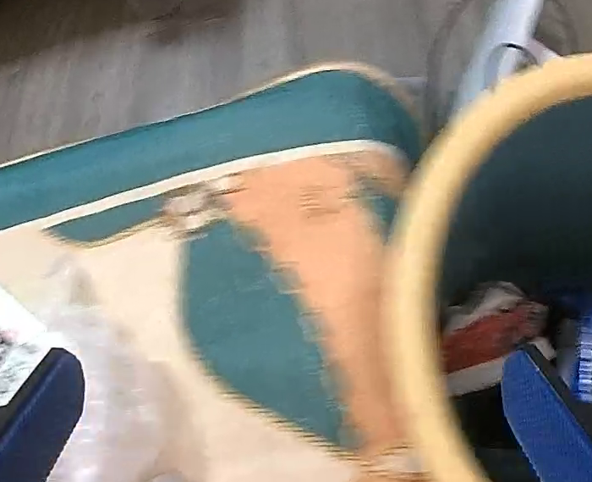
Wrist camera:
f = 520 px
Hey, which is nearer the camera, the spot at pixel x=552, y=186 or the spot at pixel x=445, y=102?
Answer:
the spot at pixel x=552, y=186
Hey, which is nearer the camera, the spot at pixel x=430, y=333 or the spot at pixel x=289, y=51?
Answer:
the spot at pixel x=430, y=333
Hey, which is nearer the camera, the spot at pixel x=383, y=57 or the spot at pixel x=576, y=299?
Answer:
the spot at pixel x=576, y=299
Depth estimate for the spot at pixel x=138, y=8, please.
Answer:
around 672mm
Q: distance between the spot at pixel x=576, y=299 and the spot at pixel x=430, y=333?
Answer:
around 236mm
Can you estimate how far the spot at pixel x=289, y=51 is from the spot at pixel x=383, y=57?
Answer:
around 116mm
